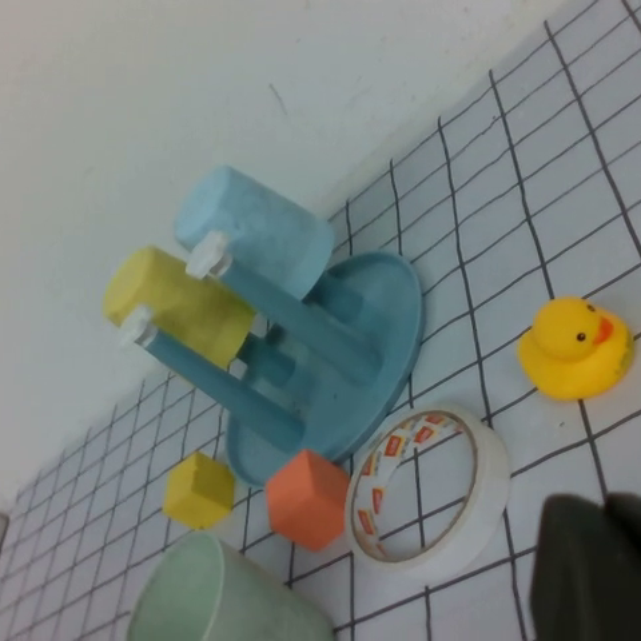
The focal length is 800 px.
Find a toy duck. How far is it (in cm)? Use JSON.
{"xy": [574, 353], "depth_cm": 30.2}
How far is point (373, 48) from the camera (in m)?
0.490
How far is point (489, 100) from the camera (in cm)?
47.9
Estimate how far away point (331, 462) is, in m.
0.396
